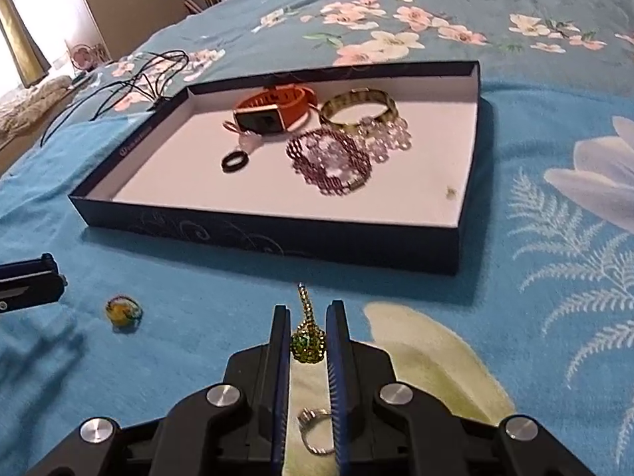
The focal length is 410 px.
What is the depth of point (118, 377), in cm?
19.1
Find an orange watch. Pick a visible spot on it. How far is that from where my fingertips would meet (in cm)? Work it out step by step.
Where the fingertips would meet: at (308, 330), depth ≈ 12.9 cm
Orange watch: at (271, 112), depth ≈ 31.9 cm
Forward = object depth - fingertip depth = 31.9 - 12.9 = 19.0 cm
Right of the fingertips ≈ -2.8 cm
Down from the fingertips ≈ -12.0 cm
Total distance = sqrt(forward^2 + right^2 + down^2) = sqrt(19.0^2 + (-2.8)^2 + (-12.0)^2) = 22.6 cm
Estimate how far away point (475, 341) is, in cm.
15.7
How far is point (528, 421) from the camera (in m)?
0.065
